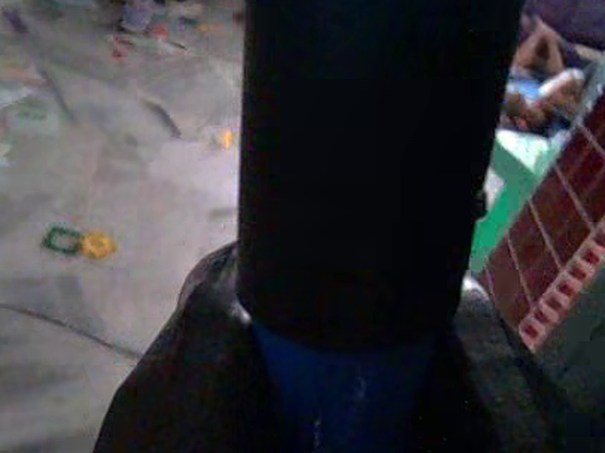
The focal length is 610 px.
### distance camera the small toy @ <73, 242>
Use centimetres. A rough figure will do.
About 129 centimetres

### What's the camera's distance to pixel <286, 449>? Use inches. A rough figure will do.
About 3 inches

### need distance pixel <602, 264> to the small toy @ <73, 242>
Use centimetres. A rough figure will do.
About 106 centimetres

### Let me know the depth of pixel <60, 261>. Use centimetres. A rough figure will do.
About 124 centimetres

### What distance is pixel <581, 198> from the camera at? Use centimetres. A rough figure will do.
About 62 centimetres

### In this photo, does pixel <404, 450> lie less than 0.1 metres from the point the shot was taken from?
Yep

